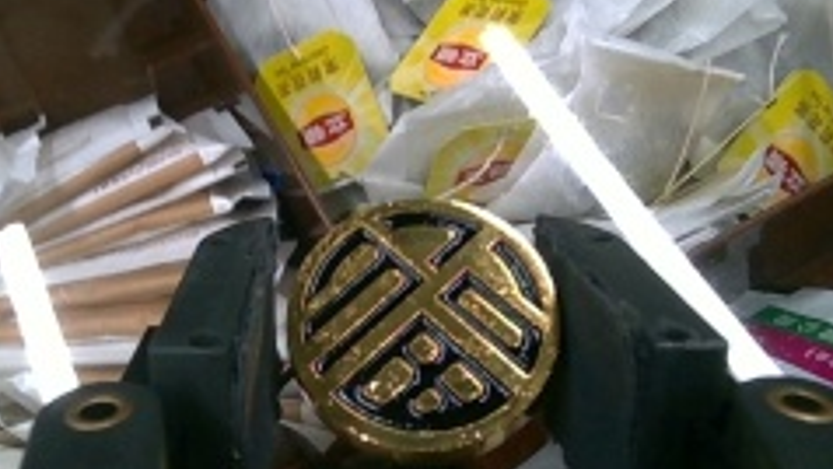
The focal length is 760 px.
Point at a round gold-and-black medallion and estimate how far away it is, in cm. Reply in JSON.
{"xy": [425, 327], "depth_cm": 8.9}
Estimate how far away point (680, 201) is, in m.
0.13
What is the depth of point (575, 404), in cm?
8.5
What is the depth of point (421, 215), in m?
0.10
